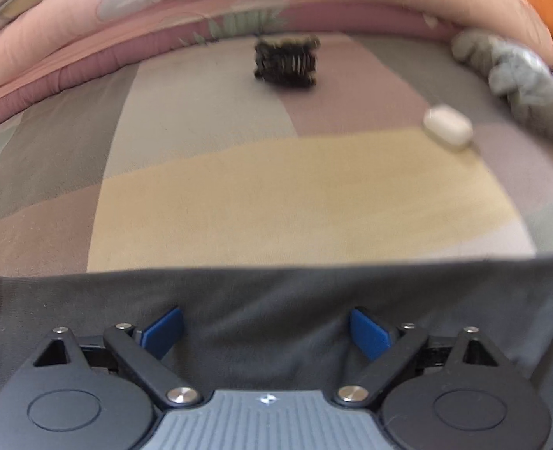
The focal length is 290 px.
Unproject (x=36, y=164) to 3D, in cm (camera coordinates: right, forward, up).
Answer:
(-27.6, 24.7, 7.5)

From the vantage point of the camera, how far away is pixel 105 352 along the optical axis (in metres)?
0.083

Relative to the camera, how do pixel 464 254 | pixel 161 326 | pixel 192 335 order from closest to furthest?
pixel 161 326 < pixel 192 335 < pixel 464 254

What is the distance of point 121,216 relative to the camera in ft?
0.647

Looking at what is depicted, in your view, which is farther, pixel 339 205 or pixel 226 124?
pixel 226 124

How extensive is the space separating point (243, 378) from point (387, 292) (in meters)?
0.094

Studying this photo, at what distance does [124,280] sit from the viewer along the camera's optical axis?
0.160 meters

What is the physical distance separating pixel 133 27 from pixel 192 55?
0.106 meters

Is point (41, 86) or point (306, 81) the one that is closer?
point (306, 81)

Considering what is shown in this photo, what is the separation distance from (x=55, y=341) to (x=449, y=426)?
4.56 inches

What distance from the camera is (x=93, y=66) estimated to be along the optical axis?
0.346 meters

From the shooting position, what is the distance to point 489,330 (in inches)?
5.51

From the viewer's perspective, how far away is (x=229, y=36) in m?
0.390

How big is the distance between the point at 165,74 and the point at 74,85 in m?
0.196

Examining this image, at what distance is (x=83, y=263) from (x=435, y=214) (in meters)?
0.260

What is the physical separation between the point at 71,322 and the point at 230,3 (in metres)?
0.432

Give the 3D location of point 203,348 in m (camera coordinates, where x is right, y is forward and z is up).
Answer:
(-0.038, 0.139, -0.064)

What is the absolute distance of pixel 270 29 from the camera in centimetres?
39.2

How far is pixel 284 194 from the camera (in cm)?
20.5

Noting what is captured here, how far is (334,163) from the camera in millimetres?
223

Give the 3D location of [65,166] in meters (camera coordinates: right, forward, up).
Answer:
(-0.216, 0.238, 0.064)

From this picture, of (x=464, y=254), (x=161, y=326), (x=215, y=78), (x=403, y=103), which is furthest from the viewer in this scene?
(x=215, y=78)
